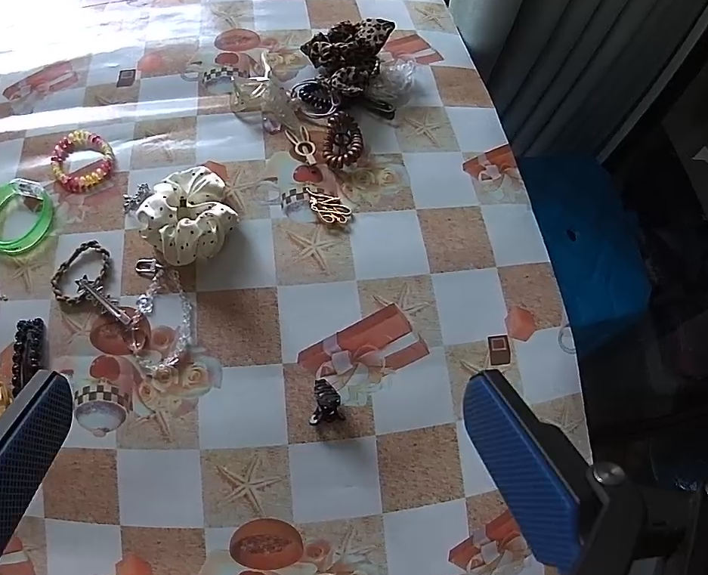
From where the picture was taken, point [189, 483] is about 31.1 centimeters away.
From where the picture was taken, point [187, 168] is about 40.4 centimeters away.
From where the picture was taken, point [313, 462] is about 33.2 centimeters away.
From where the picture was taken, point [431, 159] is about 44.7 centimeters away.
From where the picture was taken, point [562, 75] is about 56.0 centimeters away.
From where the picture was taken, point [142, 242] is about 37.2 centimeters away.
